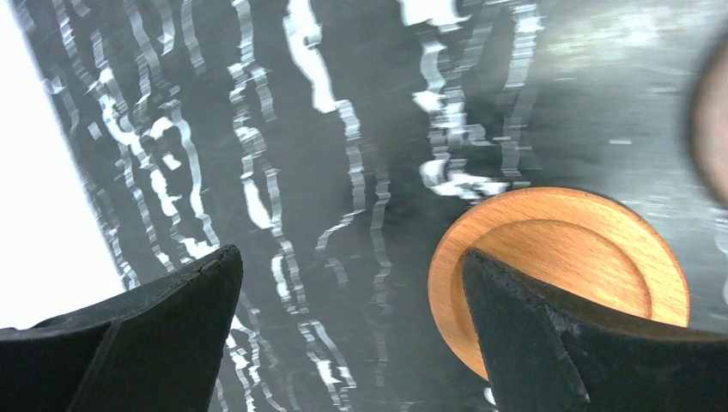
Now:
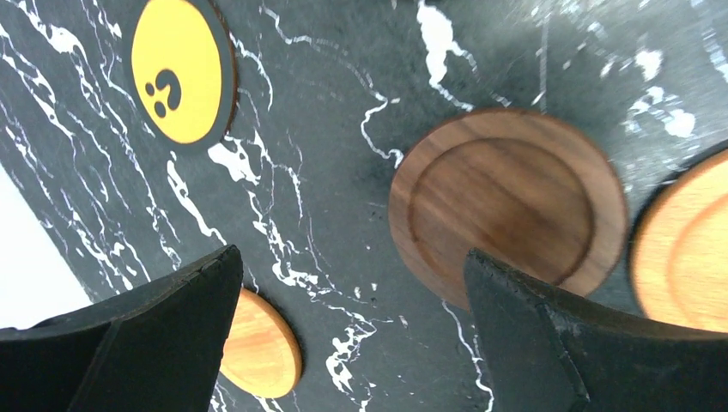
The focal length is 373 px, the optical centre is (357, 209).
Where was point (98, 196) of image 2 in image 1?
[154, 45]
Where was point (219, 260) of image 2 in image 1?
on the gripper
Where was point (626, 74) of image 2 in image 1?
out of view
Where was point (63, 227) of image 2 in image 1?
[81, 93]
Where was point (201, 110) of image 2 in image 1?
out of view
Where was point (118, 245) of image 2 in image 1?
[162, 122]
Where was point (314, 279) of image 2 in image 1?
[495, 187]
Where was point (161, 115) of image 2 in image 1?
out of view
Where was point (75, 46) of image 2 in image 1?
out of view
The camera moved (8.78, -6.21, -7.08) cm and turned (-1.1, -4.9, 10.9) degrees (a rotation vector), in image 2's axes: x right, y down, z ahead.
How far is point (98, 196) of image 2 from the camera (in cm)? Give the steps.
Match in image 1: (154, 45)
Lens distortion: small
Corrected for the turn = (154, 45) rotated by (1.1, 4.9, -10.9) degrees = (166, 81)
Parallax in y = 81 - 196 = -115 px
Pixels from centre = 81 - 209 = -128 px
Depth = (focal length * move down - pixels from centre * move ahead) / parallax = (373 * (-6.21) - (-128) * (-7.08)) / (-115) = (-2316.33 - 906.24) / (-115) = -3222.57 / (-115) = 28.0 cm
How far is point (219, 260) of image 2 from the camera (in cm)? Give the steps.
Match in image 1: it moves with the camera, so can't triangulate
Depth ≈ 12.4 cm
